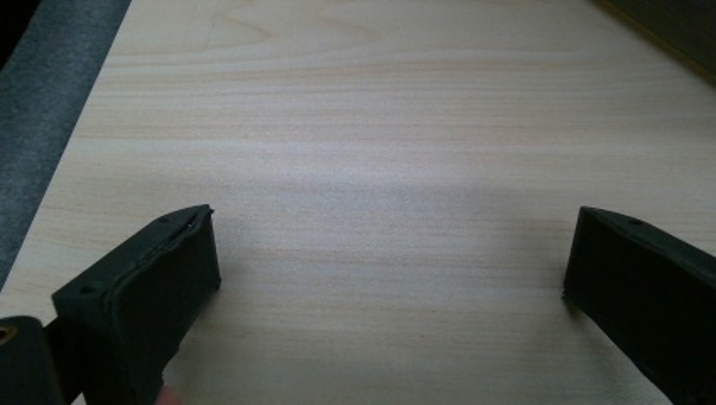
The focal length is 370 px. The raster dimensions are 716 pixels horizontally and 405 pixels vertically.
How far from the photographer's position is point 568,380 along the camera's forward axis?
3.67 inches

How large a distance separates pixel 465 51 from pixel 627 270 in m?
0.105

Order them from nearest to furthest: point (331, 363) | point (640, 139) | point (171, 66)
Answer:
point (331, 363) < point (640, 139) < point (171, 66)

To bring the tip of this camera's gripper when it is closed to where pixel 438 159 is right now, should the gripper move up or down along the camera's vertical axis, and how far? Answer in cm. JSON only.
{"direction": "up", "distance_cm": 2.2}

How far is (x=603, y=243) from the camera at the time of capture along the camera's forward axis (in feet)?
0.241

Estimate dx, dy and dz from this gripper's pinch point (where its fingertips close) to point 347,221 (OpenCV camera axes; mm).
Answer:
(-13, -2, 0)

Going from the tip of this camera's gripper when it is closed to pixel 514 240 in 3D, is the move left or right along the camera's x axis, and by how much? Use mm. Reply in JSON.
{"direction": "right", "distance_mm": 37}

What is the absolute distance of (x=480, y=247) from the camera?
0.109m

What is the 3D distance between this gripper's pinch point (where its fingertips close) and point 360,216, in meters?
0.009

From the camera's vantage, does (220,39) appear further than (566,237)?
Yes

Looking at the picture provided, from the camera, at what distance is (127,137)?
0.130m

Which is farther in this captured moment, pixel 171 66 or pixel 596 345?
pixel 171 66

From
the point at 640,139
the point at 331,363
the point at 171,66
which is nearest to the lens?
the point at 331,363

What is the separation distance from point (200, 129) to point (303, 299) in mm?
73

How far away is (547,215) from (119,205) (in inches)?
5.38

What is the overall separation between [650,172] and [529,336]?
0.067 m

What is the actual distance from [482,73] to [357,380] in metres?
0.115

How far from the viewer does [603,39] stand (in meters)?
0.143

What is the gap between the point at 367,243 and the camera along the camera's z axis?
0.363 feet

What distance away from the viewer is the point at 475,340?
0.098 metres

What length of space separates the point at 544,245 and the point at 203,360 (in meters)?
0.100

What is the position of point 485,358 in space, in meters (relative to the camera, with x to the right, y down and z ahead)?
(0.033, 0.041, 0.096)

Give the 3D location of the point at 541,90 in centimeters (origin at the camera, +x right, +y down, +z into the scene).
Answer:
(6.6, -4.1, 13.1)

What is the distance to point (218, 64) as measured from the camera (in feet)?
0.473

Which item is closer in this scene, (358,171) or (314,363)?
(314,363)

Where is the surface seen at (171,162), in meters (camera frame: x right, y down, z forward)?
(-0.064, -0.014, 0.125)

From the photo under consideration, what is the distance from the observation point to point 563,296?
101 millimetres
